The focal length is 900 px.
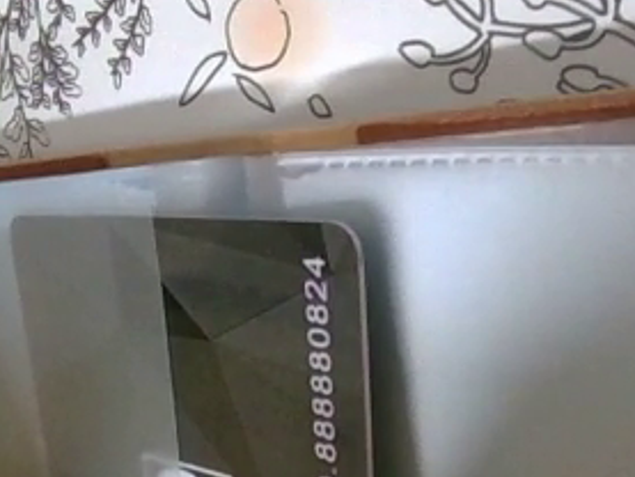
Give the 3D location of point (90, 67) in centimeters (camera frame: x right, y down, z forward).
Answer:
(-2.9, -2.2, 12.0)

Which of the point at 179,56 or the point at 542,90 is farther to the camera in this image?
the point at 179,56

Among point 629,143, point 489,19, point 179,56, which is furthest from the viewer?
point 179,56

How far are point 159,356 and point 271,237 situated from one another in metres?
0.022

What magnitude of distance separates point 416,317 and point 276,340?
0.014 m

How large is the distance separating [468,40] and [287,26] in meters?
0.022

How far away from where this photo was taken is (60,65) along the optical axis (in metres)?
0.124

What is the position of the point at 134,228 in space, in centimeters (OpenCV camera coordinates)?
(-1.9, -0.1, 9.6)

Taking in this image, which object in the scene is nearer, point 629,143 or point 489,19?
point 629,143

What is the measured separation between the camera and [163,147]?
113 millimetres

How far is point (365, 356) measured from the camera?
0.078 m

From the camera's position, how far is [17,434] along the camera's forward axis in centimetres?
11.9

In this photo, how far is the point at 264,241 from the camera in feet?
0.273

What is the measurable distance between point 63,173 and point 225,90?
24mm

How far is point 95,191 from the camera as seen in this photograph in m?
0.100

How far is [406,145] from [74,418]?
0.056m

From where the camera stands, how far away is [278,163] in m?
0.087

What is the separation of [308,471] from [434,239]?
25 mm

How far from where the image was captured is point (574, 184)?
6.8cm

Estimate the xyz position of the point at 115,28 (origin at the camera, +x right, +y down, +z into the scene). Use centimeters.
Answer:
(-2.5, -2.6, 11.6)

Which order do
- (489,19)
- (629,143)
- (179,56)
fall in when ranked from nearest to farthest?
1. (629,143)
2. (489,19)
3. (179,56)

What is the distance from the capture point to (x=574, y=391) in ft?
0.227

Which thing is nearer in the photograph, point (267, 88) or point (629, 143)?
point (629, 143)
